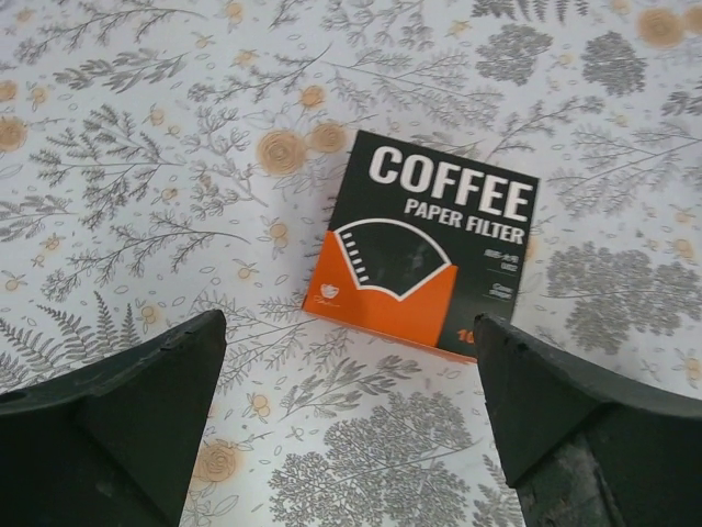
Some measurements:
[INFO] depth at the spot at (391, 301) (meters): 0.27
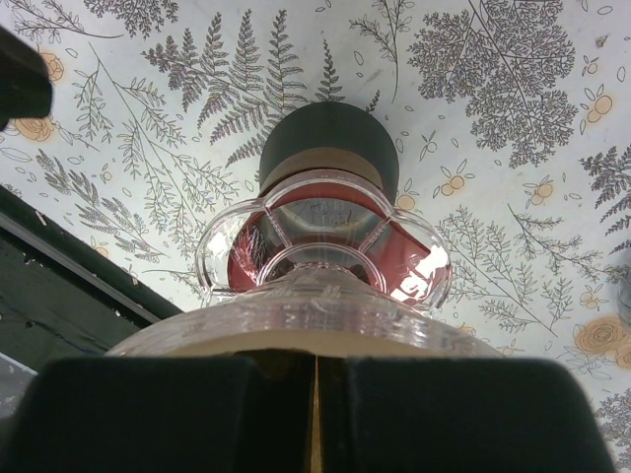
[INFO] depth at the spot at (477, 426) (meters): 0.03
